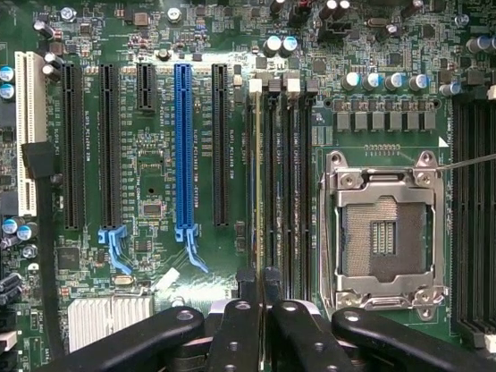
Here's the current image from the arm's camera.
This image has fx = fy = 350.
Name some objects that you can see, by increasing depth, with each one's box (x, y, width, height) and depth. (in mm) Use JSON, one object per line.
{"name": "white expansion slot", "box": [14, 52, 33, 164], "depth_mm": 181}
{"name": "cylindrical capacitor", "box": [33, 20, 22, 20], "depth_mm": 188}
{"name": "black expansion slot", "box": [61, 63, 24, 168], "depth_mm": 188}
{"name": "cylindrical capacitor", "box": [16, 222, 22, 19], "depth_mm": 189}
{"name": "blue expansion slot", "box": [174, 63, 34, 210], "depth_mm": 190}
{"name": "black expansion slot", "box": [137, 63, 20, 51], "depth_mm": 191}
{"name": "black expansion slot", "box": [99, 64, 23, 163], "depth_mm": 194}
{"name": "cylindrical capacitor", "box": [263, 36, 19, 21], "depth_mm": 195}
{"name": "black expansion slot", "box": [212, 64, 18, 162], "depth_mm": 196}
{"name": "cylindrical capacitor", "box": [340, 72, 21, 19], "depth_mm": 199}
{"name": "cylindrical capacitor", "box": [384, 72, 20, 19], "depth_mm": 200}
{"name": "cylindrical capacitor", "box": [408, 74, 20, 17], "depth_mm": 201}
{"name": "cylindrical capacitor", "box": [467, 36, 25, 18], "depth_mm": 204}

